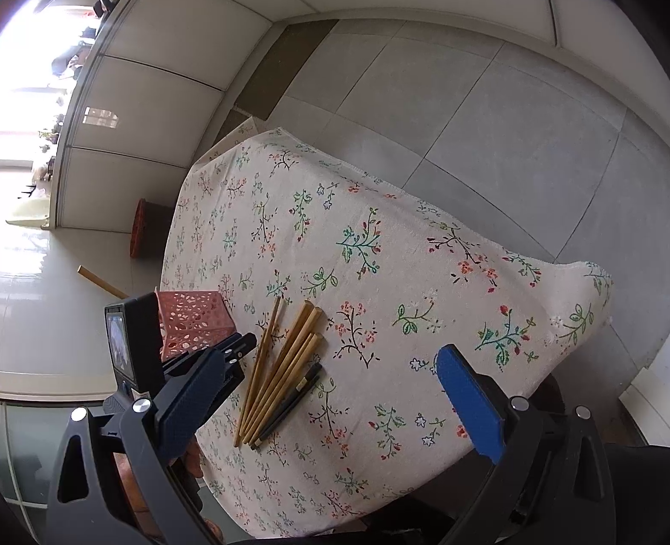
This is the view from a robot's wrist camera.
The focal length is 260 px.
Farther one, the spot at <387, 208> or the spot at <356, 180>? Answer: The spot at <356, 180>.
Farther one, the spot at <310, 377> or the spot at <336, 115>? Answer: The spot at <336, 115>.
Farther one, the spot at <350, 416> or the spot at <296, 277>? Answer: The spot at <296, 277>.
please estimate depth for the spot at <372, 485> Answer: Looks like 18.6 centimeters.
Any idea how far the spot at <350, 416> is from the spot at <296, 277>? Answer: It comes to 14.3 centimeters.
